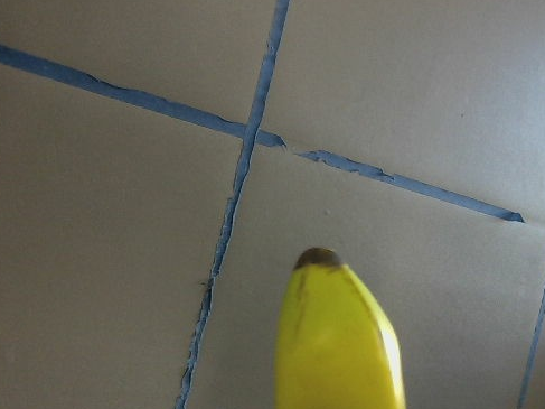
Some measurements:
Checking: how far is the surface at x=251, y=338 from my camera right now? Around 39.3 cm
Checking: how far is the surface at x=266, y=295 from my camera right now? Around 39.5 cm
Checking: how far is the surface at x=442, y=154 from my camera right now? Around 46.3 cm
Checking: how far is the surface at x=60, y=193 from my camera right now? Around 31.9 cm
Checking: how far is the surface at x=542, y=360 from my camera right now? Around 57.4 cm
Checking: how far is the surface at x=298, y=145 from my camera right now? Around 39.1 cm
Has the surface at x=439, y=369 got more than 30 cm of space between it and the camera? Yes
